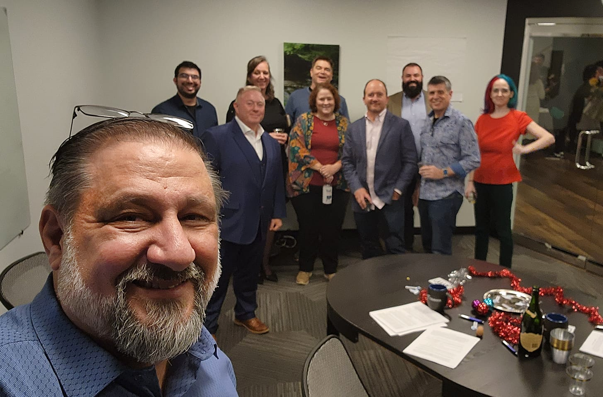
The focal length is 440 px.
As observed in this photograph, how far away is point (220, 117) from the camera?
450cm

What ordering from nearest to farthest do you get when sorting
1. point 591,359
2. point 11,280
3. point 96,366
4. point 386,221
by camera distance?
point 96,366 < point 591,359 < point 11,280 < point 386,221

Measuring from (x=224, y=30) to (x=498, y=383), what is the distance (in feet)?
13.0

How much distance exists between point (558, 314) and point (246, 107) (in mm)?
1895

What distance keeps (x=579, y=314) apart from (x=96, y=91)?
394 cm

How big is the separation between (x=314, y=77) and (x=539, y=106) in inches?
96.0

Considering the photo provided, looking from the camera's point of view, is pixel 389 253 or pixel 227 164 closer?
pixel 227 164

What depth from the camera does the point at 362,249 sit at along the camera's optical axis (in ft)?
12.1

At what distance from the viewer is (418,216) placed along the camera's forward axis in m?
5.05

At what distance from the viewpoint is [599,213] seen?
419 cm

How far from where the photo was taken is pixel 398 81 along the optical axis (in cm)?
470

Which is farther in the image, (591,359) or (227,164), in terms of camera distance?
(227,164)

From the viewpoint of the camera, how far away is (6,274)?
170 centimetres

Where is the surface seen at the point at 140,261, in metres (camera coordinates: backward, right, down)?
(-0.66, -0.24, 0.09)

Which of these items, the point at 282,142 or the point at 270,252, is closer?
the point at 282,142

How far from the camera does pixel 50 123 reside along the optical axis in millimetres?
2770

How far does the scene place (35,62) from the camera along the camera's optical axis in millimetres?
2551

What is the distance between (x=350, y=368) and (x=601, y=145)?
3748mm

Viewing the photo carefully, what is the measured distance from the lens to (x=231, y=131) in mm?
2643

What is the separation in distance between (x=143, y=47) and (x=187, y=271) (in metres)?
4.12

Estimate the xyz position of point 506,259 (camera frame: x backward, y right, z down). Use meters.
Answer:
(-3.65, 1.69, 0.50)

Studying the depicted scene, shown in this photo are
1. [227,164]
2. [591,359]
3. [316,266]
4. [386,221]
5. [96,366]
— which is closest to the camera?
[96,366]

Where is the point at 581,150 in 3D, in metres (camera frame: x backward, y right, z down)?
(-4.17, 2.64, -0.46)
